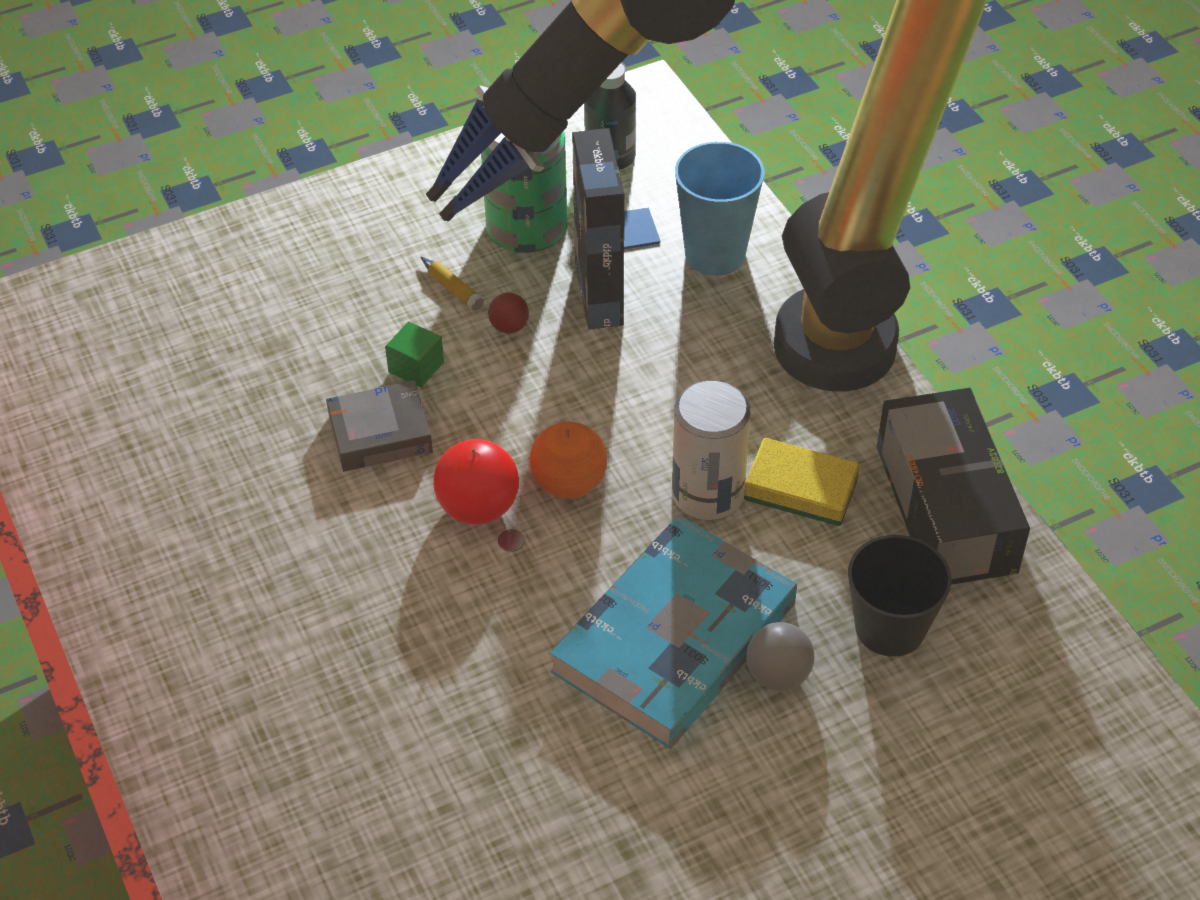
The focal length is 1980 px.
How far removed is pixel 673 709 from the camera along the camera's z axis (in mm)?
1618

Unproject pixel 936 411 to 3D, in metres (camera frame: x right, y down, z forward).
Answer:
(0.302, -0.035, 1.776)

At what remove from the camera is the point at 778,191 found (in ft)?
10.10

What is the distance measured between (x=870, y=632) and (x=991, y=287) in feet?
4.53

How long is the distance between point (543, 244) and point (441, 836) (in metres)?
0.67

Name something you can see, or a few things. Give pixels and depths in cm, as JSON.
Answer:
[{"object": "cup", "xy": [717, 220], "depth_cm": 191.2}]

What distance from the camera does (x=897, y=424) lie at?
1766mm

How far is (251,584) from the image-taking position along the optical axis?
1.74 meters

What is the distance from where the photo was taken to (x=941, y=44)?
1612 mm

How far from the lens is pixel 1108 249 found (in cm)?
298.9

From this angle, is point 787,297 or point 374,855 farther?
point 787,297

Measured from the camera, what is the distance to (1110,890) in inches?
60.76

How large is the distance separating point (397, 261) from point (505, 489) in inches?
14.29

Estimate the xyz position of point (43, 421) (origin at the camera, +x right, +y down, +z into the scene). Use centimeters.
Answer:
(-52.4, -2.7, 186.4)

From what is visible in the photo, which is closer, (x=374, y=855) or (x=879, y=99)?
(x=374, y=855)

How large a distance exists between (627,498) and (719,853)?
0.37 meters

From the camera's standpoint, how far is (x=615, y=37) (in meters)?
1.52

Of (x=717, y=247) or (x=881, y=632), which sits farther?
(x=717, y=247)
